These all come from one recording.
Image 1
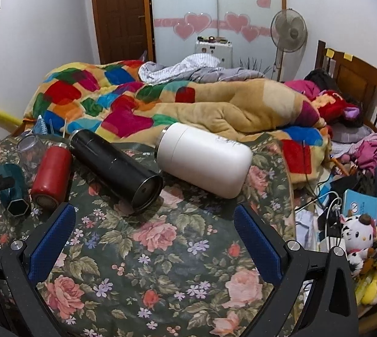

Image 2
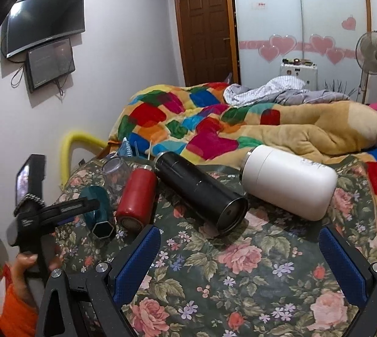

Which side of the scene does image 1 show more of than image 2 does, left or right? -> Right.
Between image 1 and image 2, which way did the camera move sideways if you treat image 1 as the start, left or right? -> Left.
